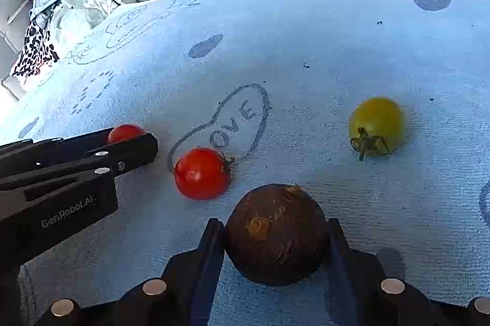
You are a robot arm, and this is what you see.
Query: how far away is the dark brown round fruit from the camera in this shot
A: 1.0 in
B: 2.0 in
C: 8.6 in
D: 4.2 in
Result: D
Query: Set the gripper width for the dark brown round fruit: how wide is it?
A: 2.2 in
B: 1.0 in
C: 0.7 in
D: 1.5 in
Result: D
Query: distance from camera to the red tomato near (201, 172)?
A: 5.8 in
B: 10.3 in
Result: A
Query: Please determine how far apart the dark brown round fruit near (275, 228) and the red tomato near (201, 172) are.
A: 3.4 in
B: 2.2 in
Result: B
